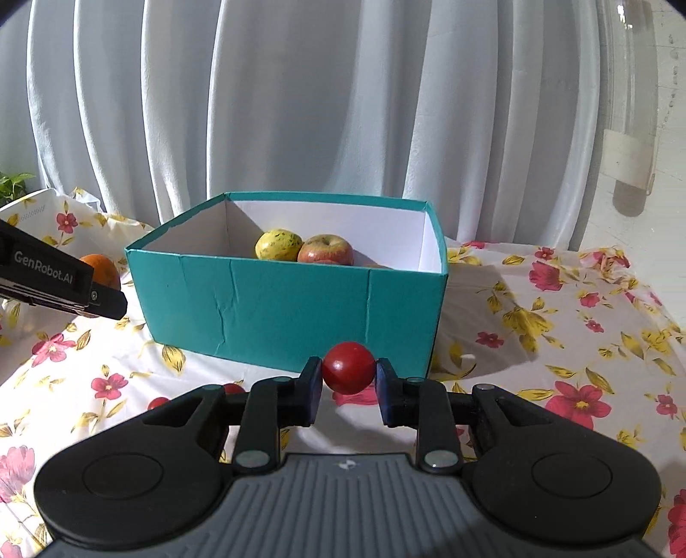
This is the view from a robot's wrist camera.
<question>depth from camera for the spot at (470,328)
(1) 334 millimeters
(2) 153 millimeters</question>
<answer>(1)</answer>
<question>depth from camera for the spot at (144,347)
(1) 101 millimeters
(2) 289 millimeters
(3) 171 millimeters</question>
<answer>(2)</answer>
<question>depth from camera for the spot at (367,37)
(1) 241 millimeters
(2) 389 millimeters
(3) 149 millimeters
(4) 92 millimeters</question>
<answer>(2)</answer>
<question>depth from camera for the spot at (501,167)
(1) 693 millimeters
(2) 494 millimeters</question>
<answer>(2)</answer>
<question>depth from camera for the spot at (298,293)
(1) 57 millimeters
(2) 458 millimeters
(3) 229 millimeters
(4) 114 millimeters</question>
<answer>(3)</answer>
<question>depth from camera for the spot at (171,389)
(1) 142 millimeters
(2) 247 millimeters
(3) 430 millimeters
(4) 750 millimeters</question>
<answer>(2)</answer>
